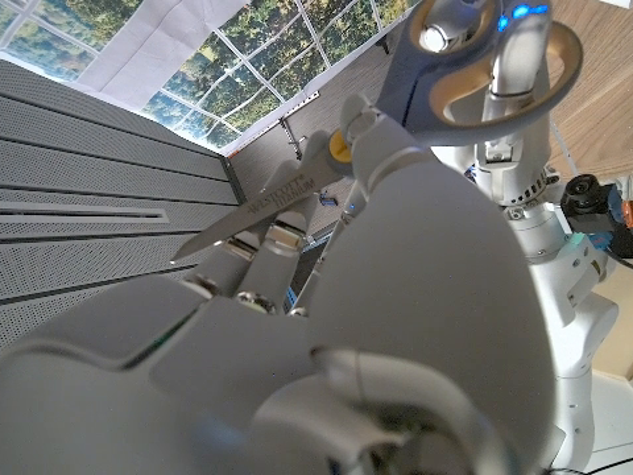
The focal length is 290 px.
How far into the scene is the surface at x=44, y=89, counting from the camera in feet?
~4.7 ft
How far into the scene is the surface at x=628, y=103, counting from the camera in feet?
~1.1 ft
How far into the scene is the surface at x=24, y=161, counting from the camera in feet?
~4.2 ft
How far into the scene is the surface at x=273, y=129, counting from the camera in feet?
~7.6 ft
How far into the scene is the surface at x=619, y=70, counting from the camera in feet?
~1.1 ft
